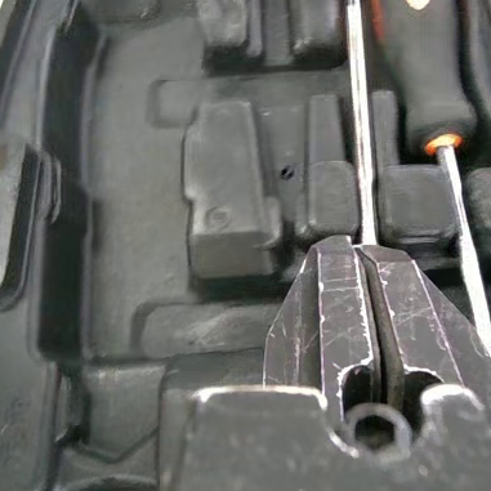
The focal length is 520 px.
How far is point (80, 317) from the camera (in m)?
0.126
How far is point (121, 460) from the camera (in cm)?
10.7
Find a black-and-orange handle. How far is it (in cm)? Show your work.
Pixel: (413, 27)
Edges: (381, 48), (456, 34)
Apparent size = √((456 − 381)² + (48 − 34)²) = 76 px
Real size ≈ 2.1 cm
Distance = focal length × real size / apparent size = 520 × 2.1 / 76 = 14.4 cm
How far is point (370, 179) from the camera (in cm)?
12.7
